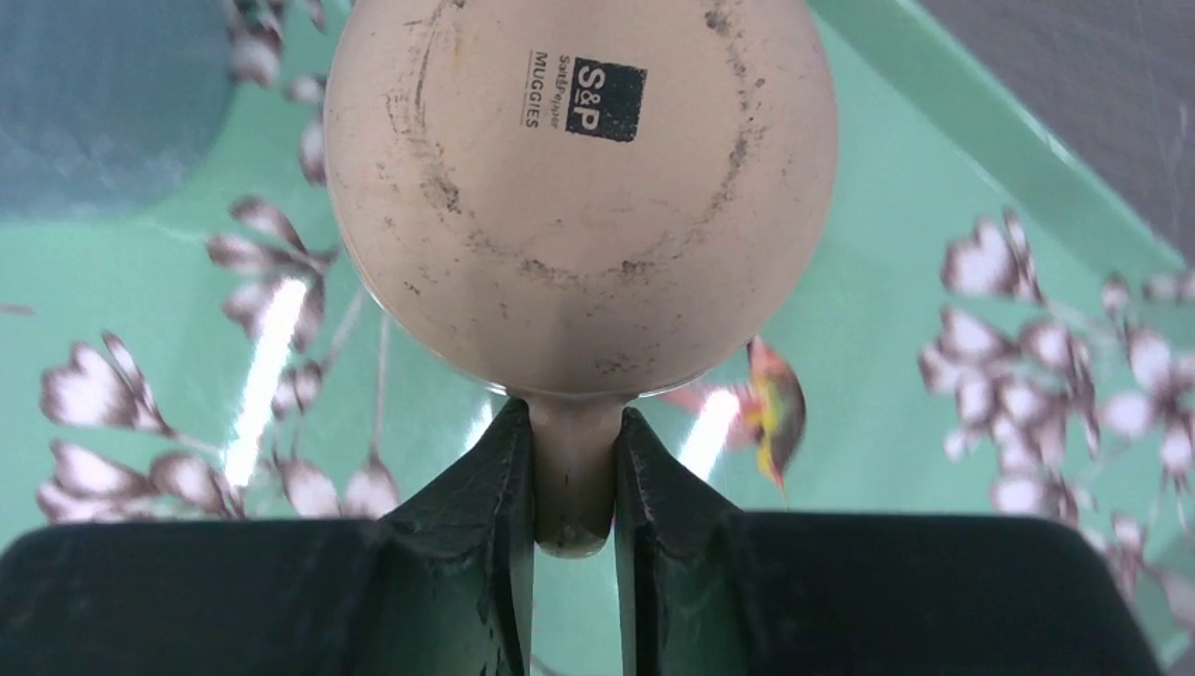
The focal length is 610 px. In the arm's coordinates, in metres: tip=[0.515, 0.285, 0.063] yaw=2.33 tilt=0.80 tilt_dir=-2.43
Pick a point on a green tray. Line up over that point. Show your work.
Green tray: pixel (113, 288)
Spot straight below the gripper: (577, 419)
Error right in the picture ≈ -0.134 m
Error up in the picture ≈ 0.033 m
Picture right, in the arm's axes = (cos(yaw), sin(yaw)) = (cos(2.33), sin(2.33)) = (-0.688, 0.725)
Picture up, in the arm's axes = (-sin(yaw), cos(yaw)) = (-0.725, -0.688)
Move = error right · picture right + error up · picture up = -0.134 · (-0.688, 0.725) + 0.033 · (-0.725, -0.688) = (0.068, -0.120) m
Goal = tip + move = (0.515, 0.285) + (0.068, -0.120) = (0.583, 0.165) m
Length of the move = √(0.068² + (-0.120)²) = 0.138 m
Lined up before moving (within 0.02 m)? 0.138 ≥ 0.02, so no
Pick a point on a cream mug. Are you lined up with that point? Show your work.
Cream mug: pixel (582, 144)
Spot straight below the gripper: (577, 419)
Error right in the picture ≈ -0.001 m
Error up in the picture ≈ 0.051 m
Picture right, in the arm's axes = (cos(yaw), sin(yaw)) = (cos(2.33), sin(2.33)) = (-0.688, 0.725)
Picture up, in the arm's axes = (-sin(yaw), cos(yaw)) = (-0.725, -0.688)
Move = error right · picture right + error up · picture up = -0.001 · (-0.688, 0.725) + 0.051 · (-0.725, -0.688) = (-0.036, -0.036) m
Goal = tip + move = (0.515, 0.285) + (-0.036, -0.036) = (0.479, 0.249) m
Length of the move = √((-0.036)² + (-0.036)²) = 0.051 m
Lined up (within 0.02 m)? 0.051 ≥ 0.02, so no
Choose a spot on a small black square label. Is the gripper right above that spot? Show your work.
Small black square label: pixel (608, 83)
Spot straight below the gripper: (577, 419)
Error right in the picture ≈ 0.002 m
Error up in the picture ≈ 0.059 m
Picture right, in the arm's axes = (cos(yaw), sin(yaw)) = (cos(2.33), sin(2.33)) = (-0.688, 0.725)
Picture up, in the arm's axes = (-sin(yaw), cos(yaw)) = (-0.725, -0.688)
Move = error right · picture right + error up · picture up = 0.002 · (-0.688, 0.725) + 0.059 · (-0.725, -0.688) = (-0.044, -0.039) m
Goal = tip + move = (0.515, 0.285) + (-0.044, -0.039) = (0.471, 0.246) m
Length of the move = √((-0.044)² + (-0.039)²) = 0.059 m
Lined up (within 0.02 m)? 0.059 ≥ 0.02, so no
